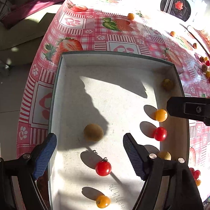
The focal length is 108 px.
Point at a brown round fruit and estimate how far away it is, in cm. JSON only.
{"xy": [93, 132], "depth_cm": 13.2}
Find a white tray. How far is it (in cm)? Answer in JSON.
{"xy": [114, 54], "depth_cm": 15.8}
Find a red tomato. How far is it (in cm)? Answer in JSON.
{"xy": [103, 168], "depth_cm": 12.1}
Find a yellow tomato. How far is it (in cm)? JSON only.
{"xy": [161, 115], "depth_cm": 14.1}
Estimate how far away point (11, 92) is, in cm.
85.1
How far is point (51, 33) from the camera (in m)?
0.182
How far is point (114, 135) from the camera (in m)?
0.152
